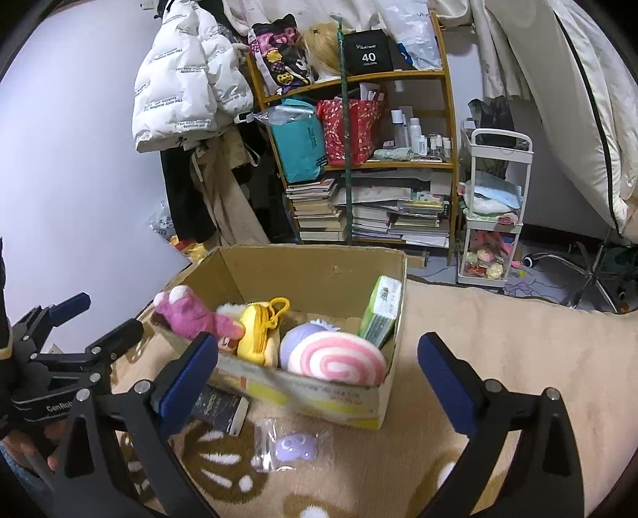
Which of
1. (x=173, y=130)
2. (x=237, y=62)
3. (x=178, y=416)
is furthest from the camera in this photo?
(x=237, y=62)

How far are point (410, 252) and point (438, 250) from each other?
0.124 m

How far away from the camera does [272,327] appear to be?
0.242 metres

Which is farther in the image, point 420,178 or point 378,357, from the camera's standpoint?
point 420,178

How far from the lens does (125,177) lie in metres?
0.842

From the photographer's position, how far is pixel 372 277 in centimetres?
25.8

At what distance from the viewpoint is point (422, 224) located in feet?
2.972

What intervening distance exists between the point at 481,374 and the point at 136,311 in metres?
1.383

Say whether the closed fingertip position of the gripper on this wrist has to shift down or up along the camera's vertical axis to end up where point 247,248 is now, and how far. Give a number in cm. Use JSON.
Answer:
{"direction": "up", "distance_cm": 5.7}

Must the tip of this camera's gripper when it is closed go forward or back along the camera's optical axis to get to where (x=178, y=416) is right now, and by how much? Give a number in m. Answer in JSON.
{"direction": "back", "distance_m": 0.067}

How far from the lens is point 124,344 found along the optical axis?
0.402 feet

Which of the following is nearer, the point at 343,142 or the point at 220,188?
the point at 343,142

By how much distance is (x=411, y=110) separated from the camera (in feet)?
2.459

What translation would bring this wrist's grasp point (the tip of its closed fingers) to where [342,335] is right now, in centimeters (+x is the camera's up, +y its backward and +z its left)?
(-1.9, -5.6, -1.8)

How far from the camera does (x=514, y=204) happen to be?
1.848 feet

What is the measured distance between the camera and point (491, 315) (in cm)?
26.0

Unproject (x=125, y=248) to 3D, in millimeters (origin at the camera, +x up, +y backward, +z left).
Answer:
(74, -914, 920)

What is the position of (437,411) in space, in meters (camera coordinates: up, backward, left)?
(-0.146, -0.192, -0.119)

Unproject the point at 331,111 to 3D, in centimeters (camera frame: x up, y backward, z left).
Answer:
(52.7, -73.0, -4.8)

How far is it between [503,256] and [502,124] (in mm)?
535

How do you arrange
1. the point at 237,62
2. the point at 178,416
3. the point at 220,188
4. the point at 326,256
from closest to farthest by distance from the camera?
the point at 178,416, the point at 326,256, the point at 237,62, the point at 220,188

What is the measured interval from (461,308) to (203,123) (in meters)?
0.825

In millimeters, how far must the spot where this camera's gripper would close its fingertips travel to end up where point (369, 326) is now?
107

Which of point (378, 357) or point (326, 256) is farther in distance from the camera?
point (326, 256)

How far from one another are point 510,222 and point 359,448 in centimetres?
67.4

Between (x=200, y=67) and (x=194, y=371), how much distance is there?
0.906m

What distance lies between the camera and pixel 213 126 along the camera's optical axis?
670 mm
